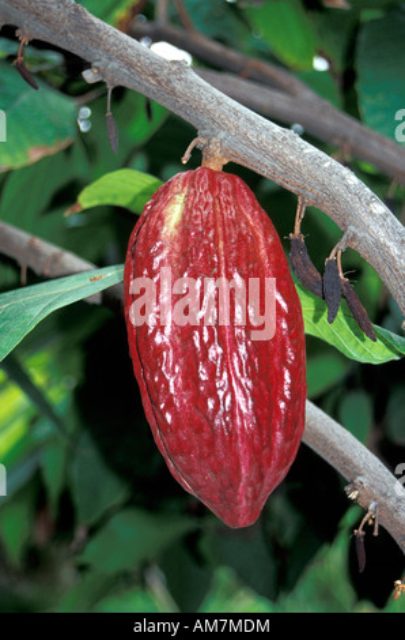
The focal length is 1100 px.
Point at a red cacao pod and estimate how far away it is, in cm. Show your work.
Position in the image: (219, 356)
Endpoints: (192, 170), (241, 524)
Size in the image = √((241 − 192)² + (524 − 170)²) = 357 px
Real size ≈ 17.5 cm
Depth = focal length × real size / size in the image = 1100 × 17.5 / 357 = 53.9 cm
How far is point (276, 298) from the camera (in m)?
0.54
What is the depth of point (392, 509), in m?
0.59
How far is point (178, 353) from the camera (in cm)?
53.6
